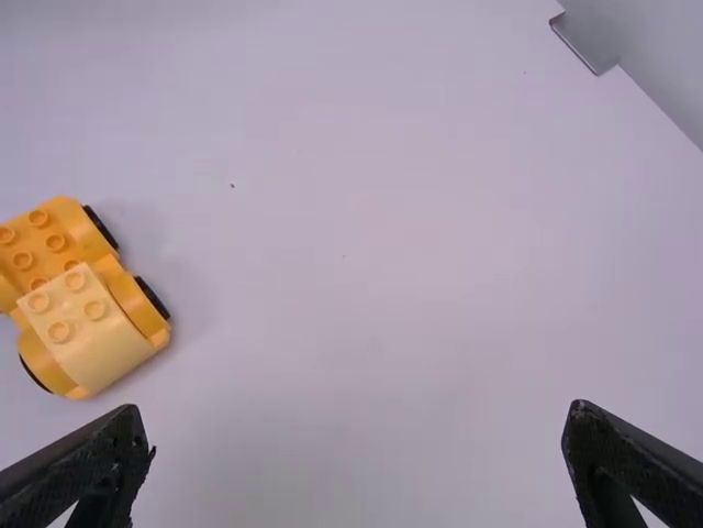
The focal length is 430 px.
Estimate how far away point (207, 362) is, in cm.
22.6
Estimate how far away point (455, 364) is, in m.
0.253
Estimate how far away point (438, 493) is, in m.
0.228
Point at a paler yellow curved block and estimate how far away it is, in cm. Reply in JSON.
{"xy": [93, 331], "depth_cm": 18.6}
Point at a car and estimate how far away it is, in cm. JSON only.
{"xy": [66, 270], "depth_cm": 20.6}
